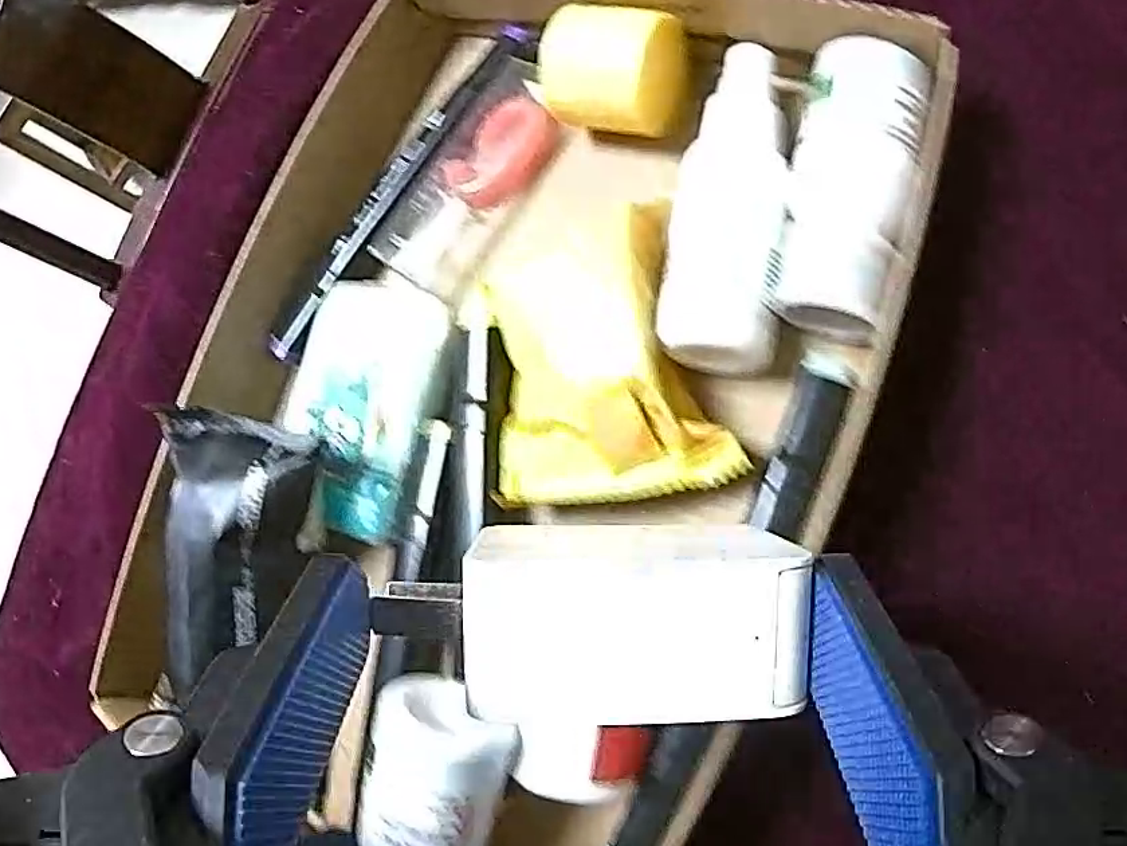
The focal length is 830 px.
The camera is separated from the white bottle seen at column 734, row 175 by 22.4 cm.
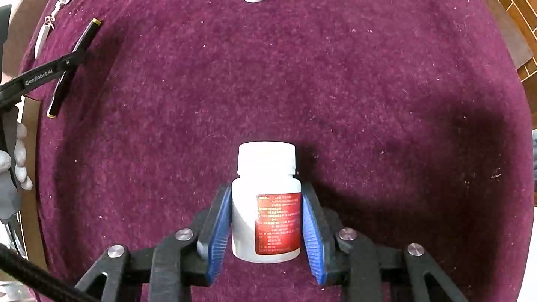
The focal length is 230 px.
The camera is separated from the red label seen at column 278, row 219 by 9.8 cm.
